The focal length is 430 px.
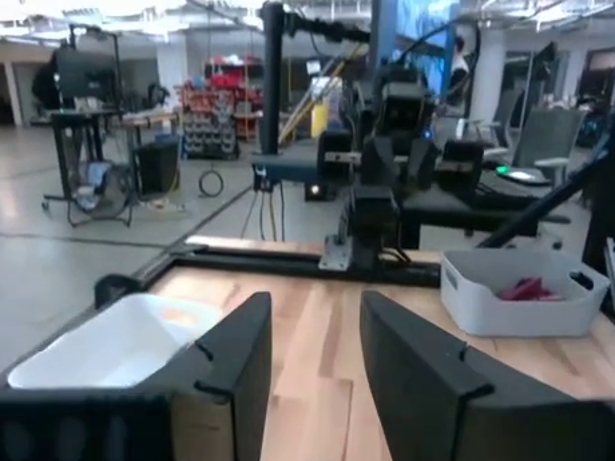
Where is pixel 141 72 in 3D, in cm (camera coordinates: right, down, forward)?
(-185.0, -175.1, 467.3)

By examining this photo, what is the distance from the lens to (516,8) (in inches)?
146.99

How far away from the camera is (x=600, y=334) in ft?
2.022

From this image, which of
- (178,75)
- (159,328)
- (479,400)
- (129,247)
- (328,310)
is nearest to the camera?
(479,400)

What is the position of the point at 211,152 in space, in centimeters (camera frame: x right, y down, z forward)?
(-102.3, -82.4, 455.1)

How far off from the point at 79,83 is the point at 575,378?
388.3 cm

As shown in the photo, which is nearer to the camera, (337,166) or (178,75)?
(337,166)

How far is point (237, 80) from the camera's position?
4.465 metres

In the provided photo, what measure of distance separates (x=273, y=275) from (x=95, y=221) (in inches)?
127.11

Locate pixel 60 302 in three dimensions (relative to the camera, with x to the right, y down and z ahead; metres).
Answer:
(-1.335, 0.391, 2.237)

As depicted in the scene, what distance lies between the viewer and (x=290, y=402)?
1.545 ft

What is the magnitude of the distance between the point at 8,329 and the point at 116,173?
2.154 meters

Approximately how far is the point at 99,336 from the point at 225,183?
3.981 m

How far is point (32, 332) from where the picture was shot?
194.1 cm

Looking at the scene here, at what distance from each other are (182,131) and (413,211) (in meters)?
3.849

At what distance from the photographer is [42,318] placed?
6.767 feet

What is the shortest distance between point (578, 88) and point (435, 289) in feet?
13.062

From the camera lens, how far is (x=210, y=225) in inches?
136.75

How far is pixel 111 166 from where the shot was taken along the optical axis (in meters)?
3.660

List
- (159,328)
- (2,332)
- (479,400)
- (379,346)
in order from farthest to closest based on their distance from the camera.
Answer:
(2,332) → (159,328) → (379,346) → (479,400)

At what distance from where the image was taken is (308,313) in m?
0.659

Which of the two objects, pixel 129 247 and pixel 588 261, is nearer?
pixel 588 261

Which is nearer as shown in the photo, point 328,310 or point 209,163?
point 328,310
